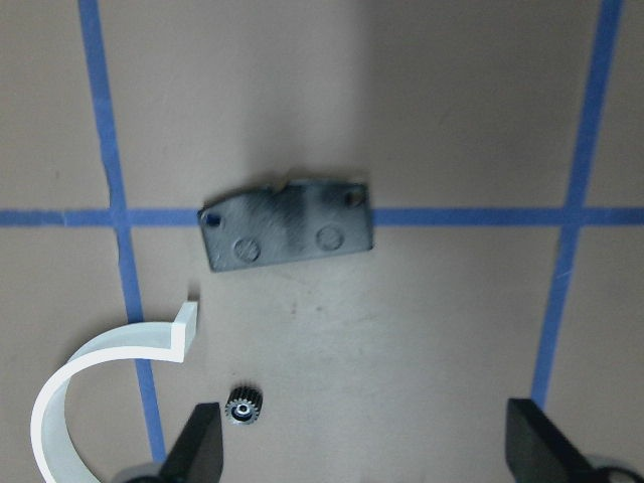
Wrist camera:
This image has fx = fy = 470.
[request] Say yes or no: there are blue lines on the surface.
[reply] Yes, there are.
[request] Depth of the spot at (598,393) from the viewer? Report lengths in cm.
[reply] The depth is 27.8 cm.
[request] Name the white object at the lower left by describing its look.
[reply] A curved, hook-like white strip
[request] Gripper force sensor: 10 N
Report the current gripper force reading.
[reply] 10 N
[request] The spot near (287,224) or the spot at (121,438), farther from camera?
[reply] It would be the spot at (121,438).
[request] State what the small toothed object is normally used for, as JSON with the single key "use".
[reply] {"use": "transmitting rotation between moving parts"}
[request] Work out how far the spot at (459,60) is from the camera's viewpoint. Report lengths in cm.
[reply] 21.9 cm or so.
